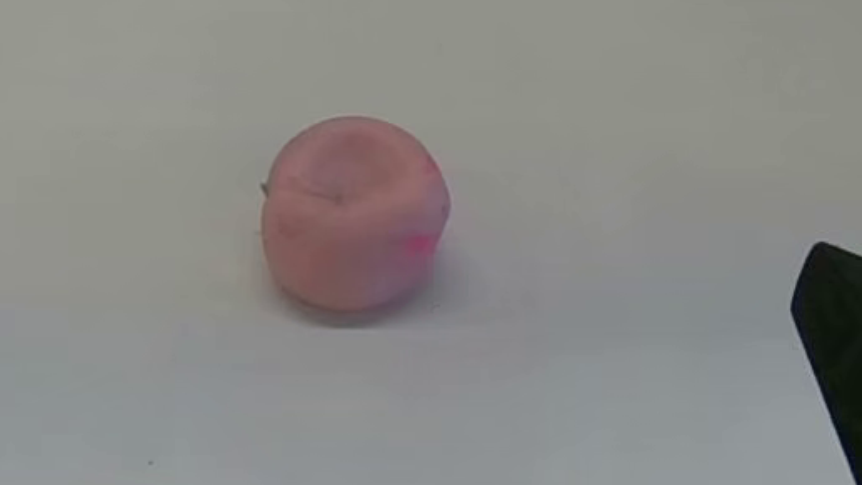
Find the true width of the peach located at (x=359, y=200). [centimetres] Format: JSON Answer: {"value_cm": 5.5}
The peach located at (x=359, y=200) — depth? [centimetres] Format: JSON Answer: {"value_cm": 31.8}
